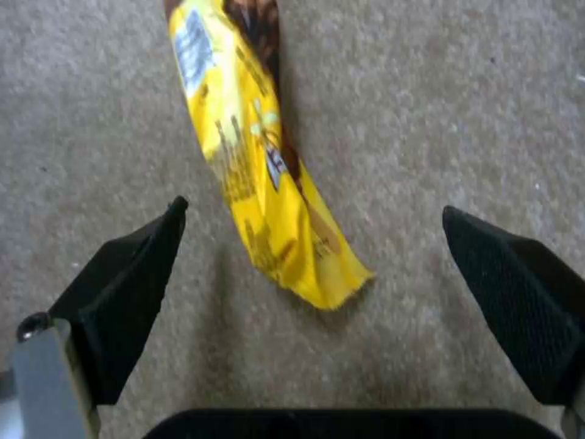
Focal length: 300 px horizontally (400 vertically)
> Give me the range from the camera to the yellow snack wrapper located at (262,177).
It's 11 centimetres away.
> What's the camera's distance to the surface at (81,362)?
Roughly 7 centimetres from the viewpoint.
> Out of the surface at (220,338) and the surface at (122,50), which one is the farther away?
I'd go with the surface at (122,50).
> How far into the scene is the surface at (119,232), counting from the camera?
Roughly 15 centimetres from the viewpoint.
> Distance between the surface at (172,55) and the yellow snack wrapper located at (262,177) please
I'd say 12 centimetres.
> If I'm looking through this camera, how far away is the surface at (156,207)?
15 centimetres.
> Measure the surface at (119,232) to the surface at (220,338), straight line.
About 7 centimetres.
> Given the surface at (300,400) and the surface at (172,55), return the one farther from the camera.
The surface at (172,55) is more distant.
